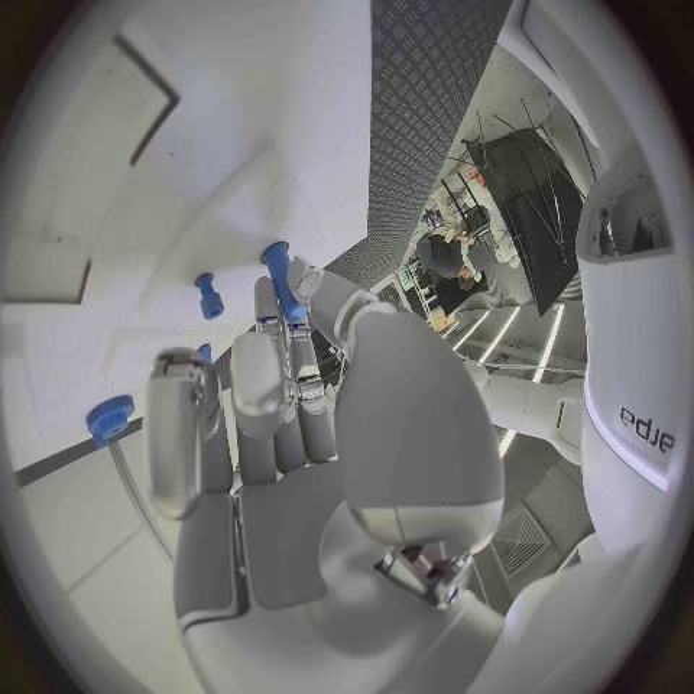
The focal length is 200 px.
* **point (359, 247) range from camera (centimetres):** 24.0
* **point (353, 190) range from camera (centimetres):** 12.9
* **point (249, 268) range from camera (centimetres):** 12.7
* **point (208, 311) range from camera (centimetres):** 9.6
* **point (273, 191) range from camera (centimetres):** 8.7
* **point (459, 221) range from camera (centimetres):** 151.5
